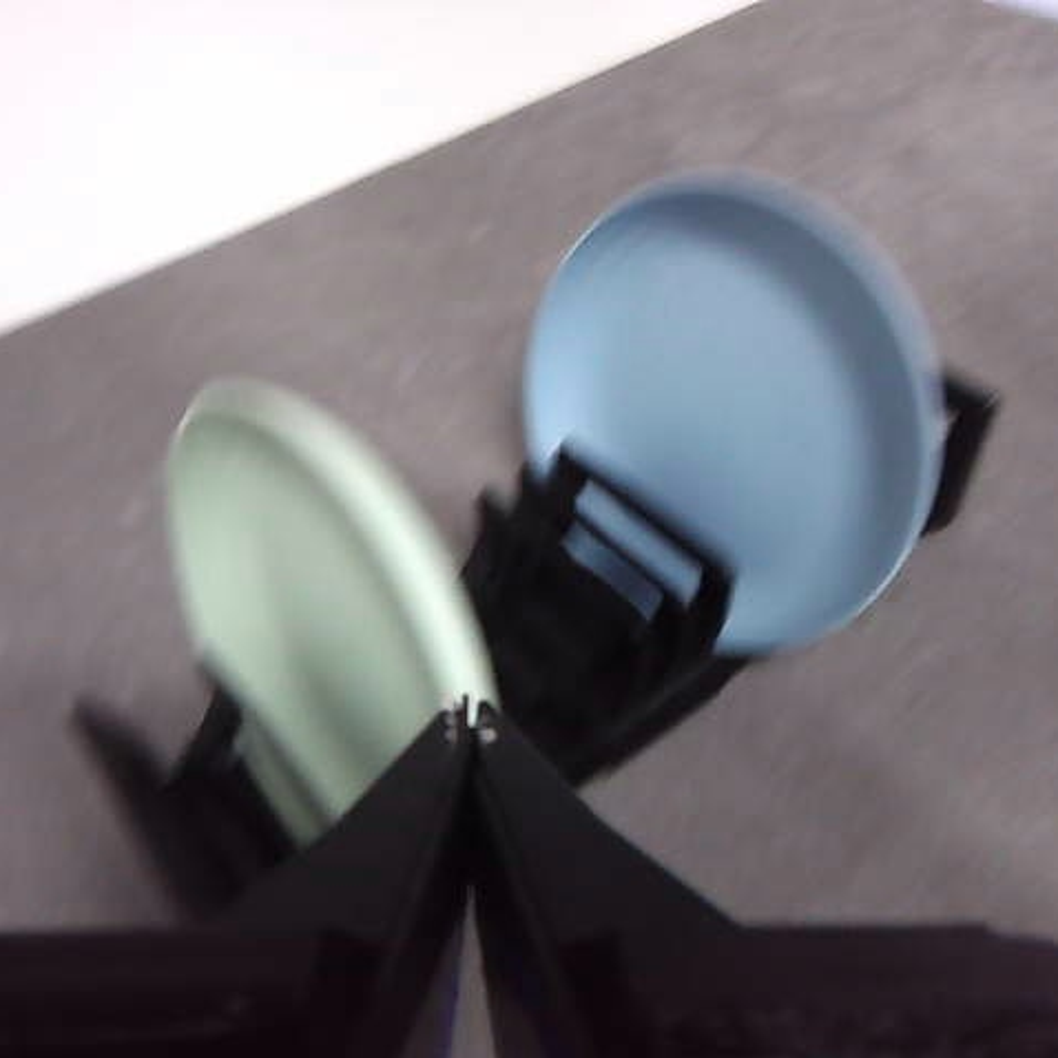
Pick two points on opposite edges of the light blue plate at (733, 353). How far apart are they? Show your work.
Real span ≈ 18.9 cm
Opposite edges: (584, 237), (905, 554)
Span in the image = √((905 − 584)² + (554 − 237)²) = 451 px
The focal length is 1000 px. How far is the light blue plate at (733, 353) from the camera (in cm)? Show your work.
Depth = focal length × real span / span in the image = 1000 × 18.9 / 451 = 41.9 cm
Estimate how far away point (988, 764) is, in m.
0.41
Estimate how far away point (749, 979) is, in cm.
5.4
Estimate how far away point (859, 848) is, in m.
0.40
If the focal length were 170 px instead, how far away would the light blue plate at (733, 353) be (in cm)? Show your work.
Depth = focal length × real span / span in the image = 170 × 18.9 / 451 = 7.1 cm
